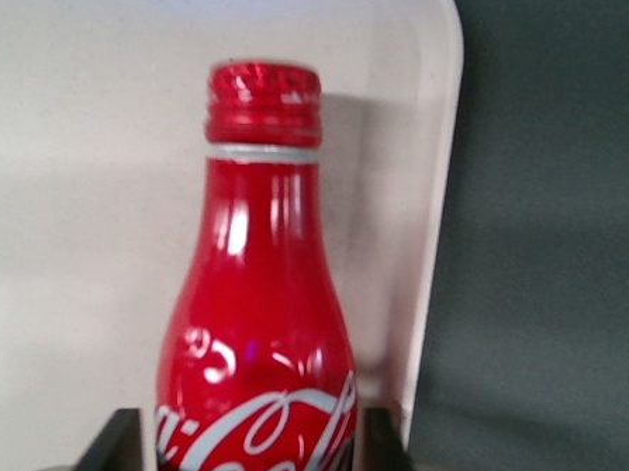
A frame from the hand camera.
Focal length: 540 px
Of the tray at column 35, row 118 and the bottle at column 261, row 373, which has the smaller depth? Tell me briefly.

The closer one is the bottle.

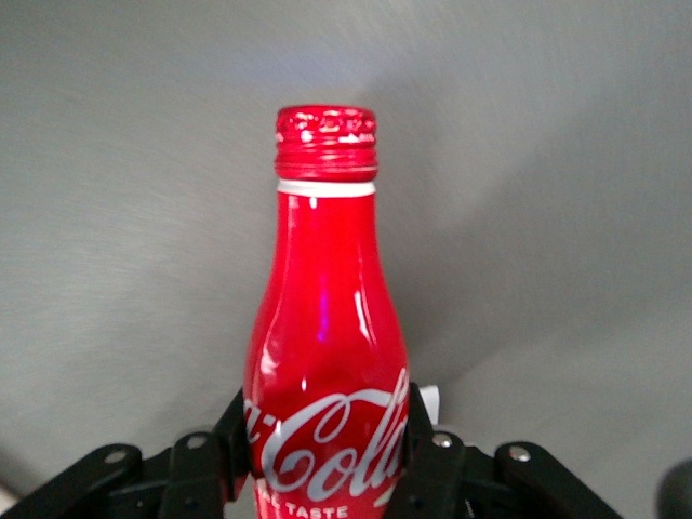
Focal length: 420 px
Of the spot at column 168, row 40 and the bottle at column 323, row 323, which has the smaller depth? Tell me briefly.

The closer one is the bottle at column 323, row 323.

